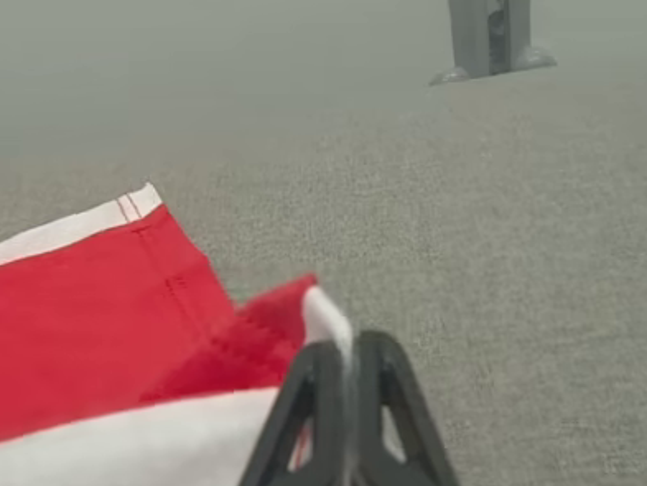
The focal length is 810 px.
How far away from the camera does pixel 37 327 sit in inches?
11.34

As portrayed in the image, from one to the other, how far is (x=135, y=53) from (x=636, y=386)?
58.4 cm

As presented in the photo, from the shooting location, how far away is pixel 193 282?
0.998 feet

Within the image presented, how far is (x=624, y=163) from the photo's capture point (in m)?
0.335

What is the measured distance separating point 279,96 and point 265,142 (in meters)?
0.345

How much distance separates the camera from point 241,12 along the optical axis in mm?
698

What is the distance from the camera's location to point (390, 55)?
2.369ft

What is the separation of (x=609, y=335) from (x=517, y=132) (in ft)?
0.465

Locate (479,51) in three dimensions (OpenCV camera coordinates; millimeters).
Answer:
(138, -168, 727)

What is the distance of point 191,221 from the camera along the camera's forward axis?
0.347 meters

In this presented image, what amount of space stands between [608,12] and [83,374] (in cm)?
60.3

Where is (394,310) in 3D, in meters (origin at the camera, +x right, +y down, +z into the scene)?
(0.024, 0.024, 0.278)

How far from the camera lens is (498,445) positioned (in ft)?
0.740

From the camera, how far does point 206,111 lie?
743mm

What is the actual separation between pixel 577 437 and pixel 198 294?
0.143 m

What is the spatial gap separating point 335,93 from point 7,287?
1.553ft

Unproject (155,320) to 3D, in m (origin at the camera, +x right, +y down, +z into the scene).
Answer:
(-0.059, 0.028, 0.286)

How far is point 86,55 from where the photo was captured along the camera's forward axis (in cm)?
71.8
